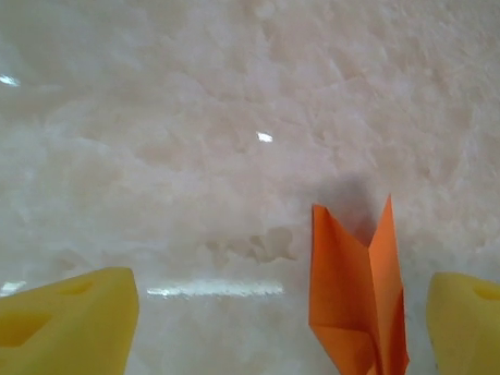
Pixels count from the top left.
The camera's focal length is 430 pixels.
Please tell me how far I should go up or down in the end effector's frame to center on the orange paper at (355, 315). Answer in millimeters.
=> 208 mm down.
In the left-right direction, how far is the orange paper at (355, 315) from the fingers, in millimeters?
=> 59 mm right.
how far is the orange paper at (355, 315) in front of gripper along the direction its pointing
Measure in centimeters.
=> 17.5 cm.
